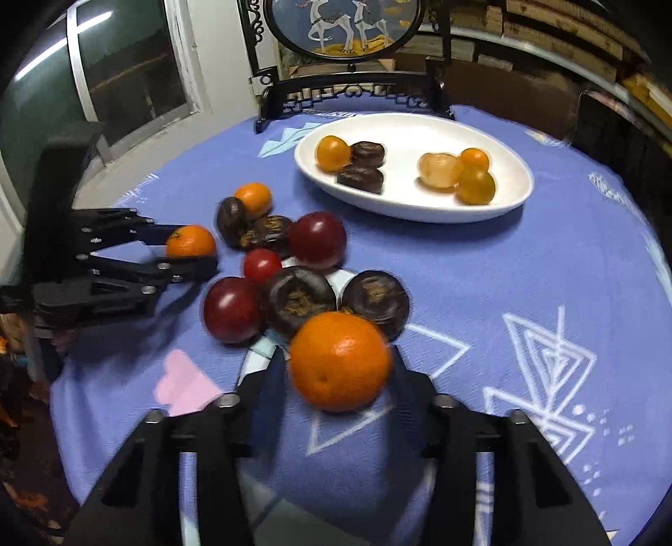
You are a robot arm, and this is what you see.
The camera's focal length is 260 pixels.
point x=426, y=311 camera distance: 15.2 cm.
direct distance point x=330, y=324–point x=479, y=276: 12.0 cm.
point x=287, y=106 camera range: 44.9 cm.
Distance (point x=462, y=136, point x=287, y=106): 37.2 cm.
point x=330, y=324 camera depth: 10.7 cm.
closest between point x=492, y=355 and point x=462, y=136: Point x=492, y=355.
